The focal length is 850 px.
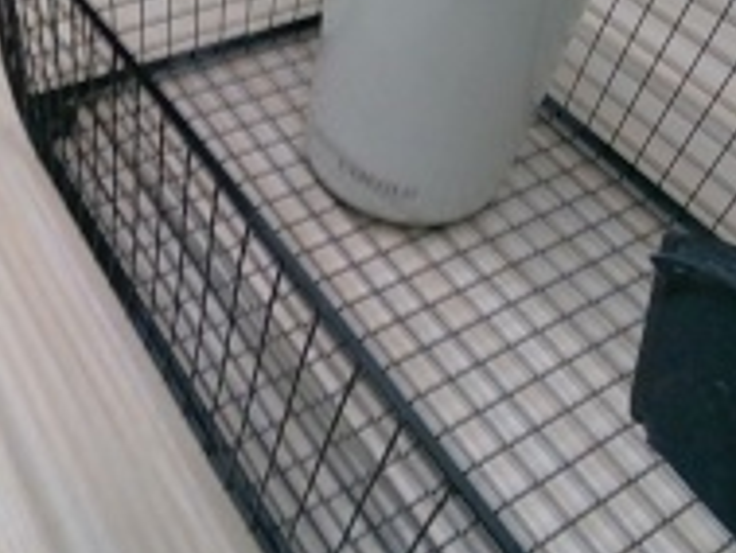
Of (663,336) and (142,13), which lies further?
(142,13)

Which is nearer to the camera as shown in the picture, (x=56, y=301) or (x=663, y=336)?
(x=663, y=336)

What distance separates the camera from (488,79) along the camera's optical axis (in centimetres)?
26.5

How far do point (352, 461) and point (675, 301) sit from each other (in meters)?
0.178

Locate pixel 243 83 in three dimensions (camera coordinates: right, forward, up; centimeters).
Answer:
(-5.3, 35.7, 8.3)

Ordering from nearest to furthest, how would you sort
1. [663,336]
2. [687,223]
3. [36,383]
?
[663,336]
[36,383]
[687,223]

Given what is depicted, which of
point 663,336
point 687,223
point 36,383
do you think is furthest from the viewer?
point 687,223

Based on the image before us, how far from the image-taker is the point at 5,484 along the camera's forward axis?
0.759 feet

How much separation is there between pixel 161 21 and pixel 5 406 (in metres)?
0.208

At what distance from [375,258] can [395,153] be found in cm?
4.1

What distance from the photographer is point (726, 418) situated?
91 mm

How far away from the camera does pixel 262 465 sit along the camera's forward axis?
253mm

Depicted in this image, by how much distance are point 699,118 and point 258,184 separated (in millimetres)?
200

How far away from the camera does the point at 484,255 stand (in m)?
0.322

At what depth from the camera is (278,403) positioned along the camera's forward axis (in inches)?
10.57

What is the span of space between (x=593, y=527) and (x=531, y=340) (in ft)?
0.207

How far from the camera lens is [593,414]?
0.289m

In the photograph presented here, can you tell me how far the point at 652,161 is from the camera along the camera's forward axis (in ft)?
1.227

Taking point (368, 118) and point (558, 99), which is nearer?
point (368, 118)

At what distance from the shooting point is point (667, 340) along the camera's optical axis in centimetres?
9.9

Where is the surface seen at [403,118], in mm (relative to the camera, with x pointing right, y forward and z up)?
(11, 278, 51)

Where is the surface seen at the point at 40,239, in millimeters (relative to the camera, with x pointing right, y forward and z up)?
(-116, 287, 13)

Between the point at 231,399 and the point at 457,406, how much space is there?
2.80 inches
